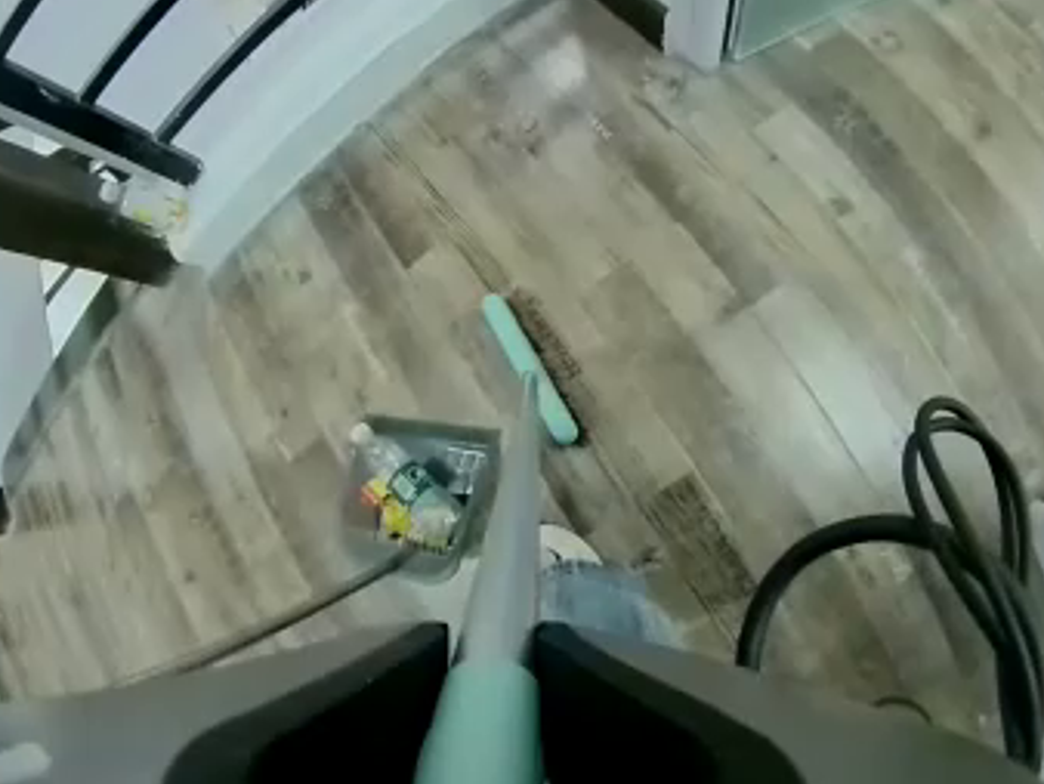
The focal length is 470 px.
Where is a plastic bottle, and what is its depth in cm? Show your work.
Position in the image: (412, 498)
Endpoints: (352, 446), (450, 544)
Apparent size = √((450 − 352)² + (544 − 446)²) = 139 px
Physical size ≈ 23.9 cm
Depth = focal length × physical size ÷ apparent size = 470 × 23.9 ÷ 139 = 80.8 cm
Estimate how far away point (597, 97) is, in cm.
69.2
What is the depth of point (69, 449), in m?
1.096
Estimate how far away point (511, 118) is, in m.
0.734
